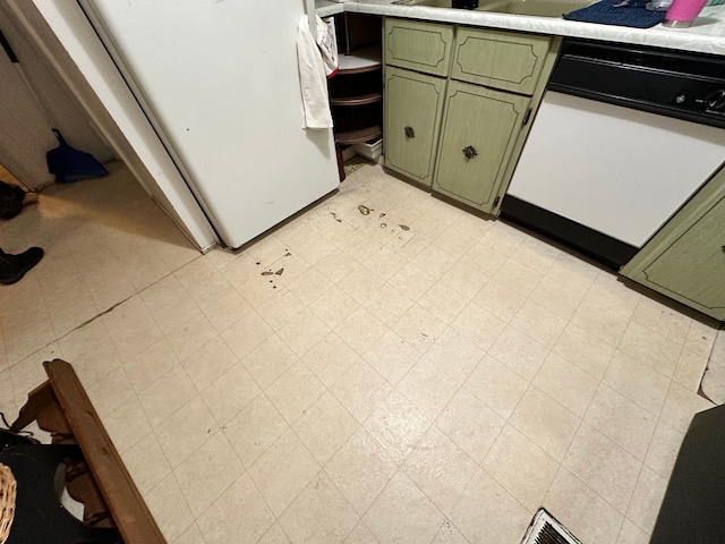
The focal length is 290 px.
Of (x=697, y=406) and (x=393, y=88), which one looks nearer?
(x=697, y=406)

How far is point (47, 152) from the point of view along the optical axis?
2025 mm

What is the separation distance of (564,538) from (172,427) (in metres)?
1.29

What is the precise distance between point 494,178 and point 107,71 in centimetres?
164

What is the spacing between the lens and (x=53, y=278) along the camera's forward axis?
155cm

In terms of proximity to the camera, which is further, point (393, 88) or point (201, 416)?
point (393, 88)

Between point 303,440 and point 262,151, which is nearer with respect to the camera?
point 303,440

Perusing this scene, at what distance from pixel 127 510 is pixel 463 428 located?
1007mm

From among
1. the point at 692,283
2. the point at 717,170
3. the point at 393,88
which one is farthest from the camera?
the point at 393,88

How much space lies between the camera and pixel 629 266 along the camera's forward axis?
131cm

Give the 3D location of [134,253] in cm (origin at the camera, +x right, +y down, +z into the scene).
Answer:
(-129, -11, 166)

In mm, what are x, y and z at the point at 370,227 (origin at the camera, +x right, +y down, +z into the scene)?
(50, -264, 1732)

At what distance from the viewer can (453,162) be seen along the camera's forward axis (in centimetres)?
162

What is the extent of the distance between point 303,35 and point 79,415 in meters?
1.61

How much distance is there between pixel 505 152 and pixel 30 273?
99.7 inches

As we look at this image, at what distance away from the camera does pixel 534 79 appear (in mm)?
1138

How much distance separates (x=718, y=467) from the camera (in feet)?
2.48

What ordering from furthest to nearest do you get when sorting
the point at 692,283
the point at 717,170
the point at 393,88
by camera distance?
the point at 393,88 → the point at 692,283 → the point at 717,170

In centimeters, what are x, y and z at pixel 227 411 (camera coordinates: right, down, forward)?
(-50, 52, 109)

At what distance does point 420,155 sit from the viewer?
68.9 inches

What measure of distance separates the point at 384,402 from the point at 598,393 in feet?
2.59

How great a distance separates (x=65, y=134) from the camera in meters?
2.08

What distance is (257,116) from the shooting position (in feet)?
4.23
